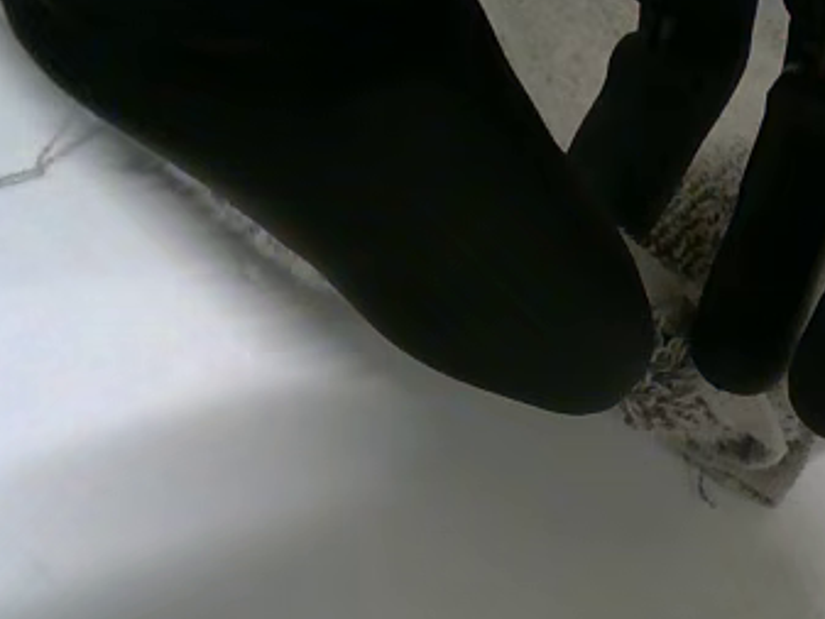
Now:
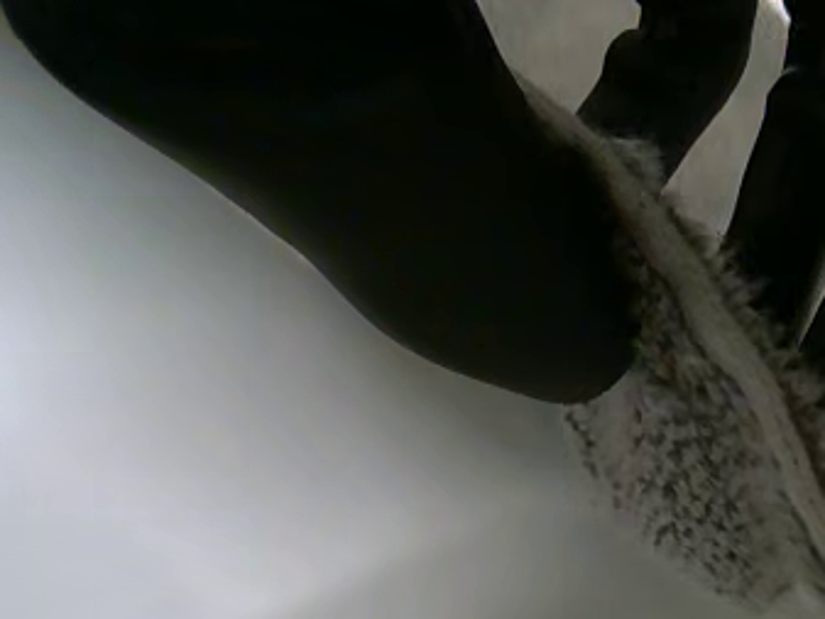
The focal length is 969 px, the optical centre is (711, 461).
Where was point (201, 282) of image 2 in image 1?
[108, 539]
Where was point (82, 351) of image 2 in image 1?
out of view
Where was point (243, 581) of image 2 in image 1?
out of view
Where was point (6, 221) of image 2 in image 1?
out of view
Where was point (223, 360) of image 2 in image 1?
out of view
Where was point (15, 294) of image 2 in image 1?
out of view
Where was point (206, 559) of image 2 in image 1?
out of view
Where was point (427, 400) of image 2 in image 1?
out of view
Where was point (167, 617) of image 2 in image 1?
out of view
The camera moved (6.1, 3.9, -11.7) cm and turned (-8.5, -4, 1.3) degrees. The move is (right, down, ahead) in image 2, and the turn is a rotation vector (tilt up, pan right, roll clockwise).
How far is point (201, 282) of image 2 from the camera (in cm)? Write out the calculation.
Same point in image 1: (108, 539)
Lens distortion: small
Corrected for the turn = (108, 539) rotated by (8.5, 4, -1.3) degrees = (199, 407)
Parallax in y = 407 - 282 = 125 px
Pixels from centre = 407 - 461 = -54 px
Depth = (focal length * move down - pixels from centre * move ahead) / parallax = (969 * 3.9 - (-54) * (-11.7)) / 125 = (3779.1 - 631.8) / 125 = 3147.3 / 125 = 25.2 cm
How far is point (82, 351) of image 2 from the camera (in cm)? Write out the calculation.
Same point in image 1: out of view, so can't triangulate
Estimated depth ~ 22.2 cm
